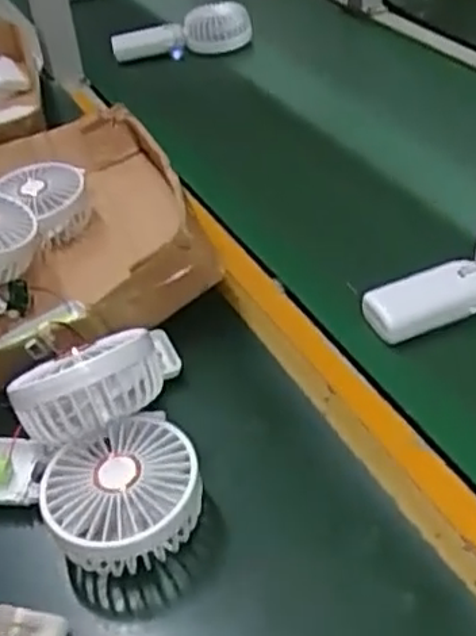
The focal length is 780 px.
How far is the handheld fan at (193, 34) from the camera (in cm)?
101.3
